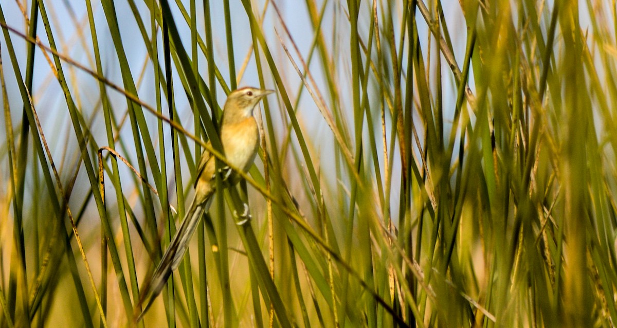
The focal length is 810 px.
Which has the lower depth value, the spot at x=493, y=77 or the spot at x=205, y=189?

spot at x=493, y=77

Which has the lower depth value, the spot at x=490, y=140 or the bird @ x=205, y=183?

spot at x=490, y=140

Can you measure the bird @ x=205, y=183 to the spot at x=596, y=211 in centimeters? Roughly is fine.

23

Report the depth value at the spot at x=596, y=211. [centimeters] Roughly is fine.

39

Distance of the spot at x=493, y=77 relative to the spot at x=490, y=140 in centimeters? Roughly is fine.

10

